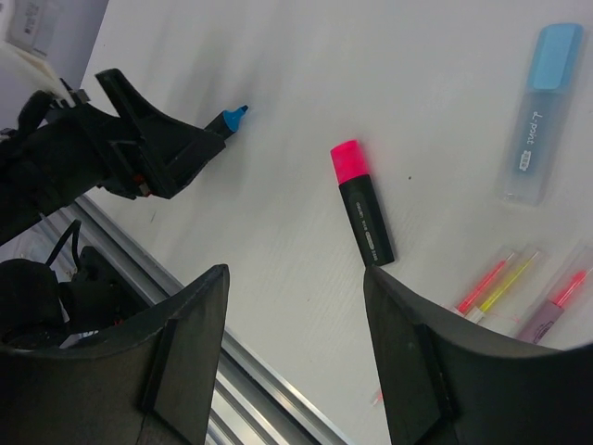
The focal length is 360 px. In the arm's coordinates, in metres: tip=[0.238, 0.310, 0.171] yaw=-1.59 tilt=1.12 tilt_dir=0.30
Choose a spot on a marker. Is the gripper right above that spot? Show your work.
Marker: at (532, 259)
Going straight down, the gripper lands at: (407, 276)
Gap right in the picture: about 0.083 m
Gap up in the picture: about 0.011 m
Picture right, in the arm's axes = (cos(yaw), sin(yaw)) = (cos(-1.59), sin(-1.59)) = (-0.019, -1.000)
Picture up, in the arm's axes = (-sin(yaw), cos(yaw)) = (1.000, -0.019)
Move = gap right * picture right + gap up * picture up = 0.083 * (-0.019, -1.000) + 0.011 * (1.000, -0.019) = (0.009, -0.083) m
Target = tip + move = (0.238, 0.310) + (0.009, -0.083) = (0.247, 0.227) m
Length of the move = sqrt(0.009^2 + (-0.083)^2) = 0.083 m
Lined up (within 0.02 m)? 0.083 >= 0.02, so no
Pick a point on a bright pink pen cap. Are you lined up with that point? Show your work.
Bright pink pen cap: at (348, 161)
Going straight down, the gripper lands at: (407, 276)
Gap right in the picture: about -0.037 m
Gap up in the picture: about 0.093 m
Picture right, in the arm's axes = (cos(yaw), sin(yaw)) = (cos(-1.59), sin(-1.59)) = (-0.019, -1.000)
Picture up, in the arm's axes = (-sin(yaw), cos(yaw)) = (1.000, -0.019)
Move = gap right * picture right + gap up * picture up = -0.037 * (-0.019, -1.000) + 0.093 * (1.000, -0.019) = (0.094, 0.035) m
Target = tip + move = (0.238, 0.310) + (0.094, 0.035) = (0.332, 0.345) m
Length of the move = sqrt(0.094^2 + 0.035^2) = 0.100 m
Lined up (within 0.02 m)? 0.100 >= 0.02, so no
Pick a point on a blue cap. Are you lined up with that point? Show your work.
Blue cap: at (559, 42)
Going straight down, the gripper lands at: (407, 276)
Gap right in the picture: about 0.109 m
Gap up in the picture: about 0.144 m
Picture right, in the arm's axes = (cos(yaw), sin(yaw)) = (cos(-1.59), sin(-1.59)) = (-0.019, -1.000)
Picture up, in the arm's axes = (-sin(yaw), cos(yaw)) = (1.000, -0.019)
Move = gap right * picture right + gap up * picture up = 0.109 * (-0.019, -1.000) + 0.144 * (1.000, -0.019) = (0.142, -0.112) m
Target = tip + move = (0.238, 0.310) + (0.142, -0.112) = (0.380, 0.198) m
Length of the move = sqrt(0.142^2 + (-0.112)^2) = 0.181 m
Lined up (within 0.02 m)? 0.181 >= 0.02, so no
